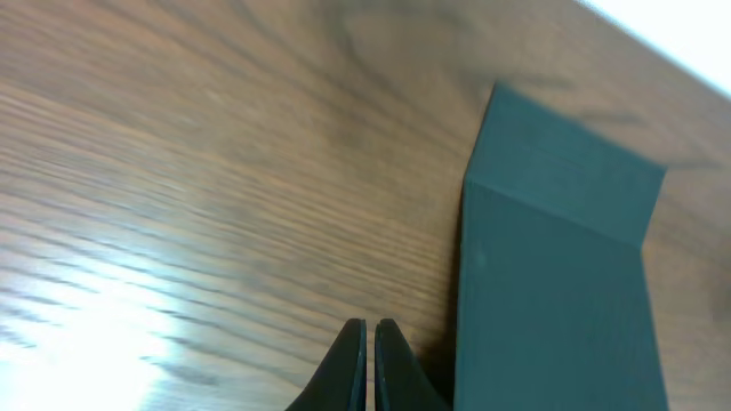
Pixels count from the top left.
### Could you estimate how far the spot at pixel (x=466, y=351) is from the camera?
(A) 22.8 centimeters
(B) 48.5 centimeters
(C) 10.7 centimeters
A

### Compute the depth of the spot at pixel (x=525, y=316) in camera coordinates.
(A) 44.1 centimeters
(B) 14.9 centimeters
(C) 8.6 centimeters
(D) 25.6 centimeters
D

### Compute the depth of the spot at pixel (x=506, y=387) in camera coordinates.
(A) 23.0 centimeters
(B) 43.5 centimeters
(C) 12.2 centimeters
A

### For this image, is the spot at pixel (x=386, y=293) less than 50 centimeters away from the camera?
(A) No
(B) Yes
B

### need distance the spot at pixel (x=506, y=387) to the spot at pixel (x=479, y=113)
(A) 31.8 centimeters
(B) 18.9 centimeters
B

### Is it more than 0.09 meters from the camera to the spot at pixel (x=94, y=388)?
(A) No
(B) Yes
B

